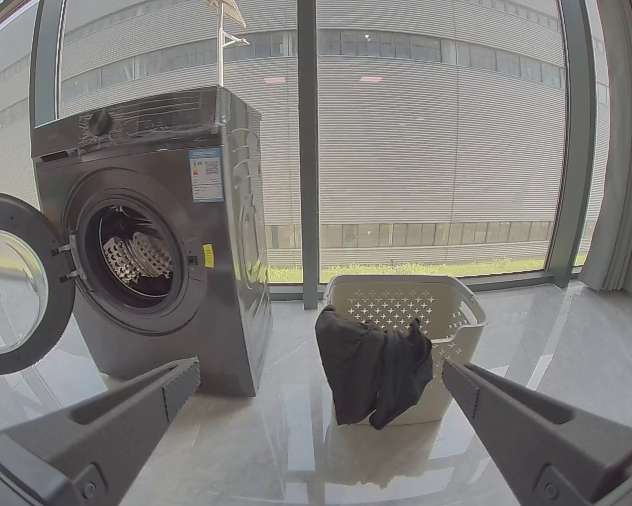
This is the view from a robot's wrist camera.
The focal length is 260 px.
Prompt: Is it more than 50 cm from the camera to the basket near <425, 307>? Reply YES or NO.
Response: YES

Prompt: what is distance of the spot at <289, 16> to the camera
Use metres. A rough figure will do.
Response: 0.87 m

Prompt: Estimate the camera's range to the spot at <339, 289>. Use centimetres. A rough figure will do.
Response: 74 cm

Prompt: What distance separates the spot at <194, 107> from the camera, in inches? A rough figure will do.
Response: 17 in

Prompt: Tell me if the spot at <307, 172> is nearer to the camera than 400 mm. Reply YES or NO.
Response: NO

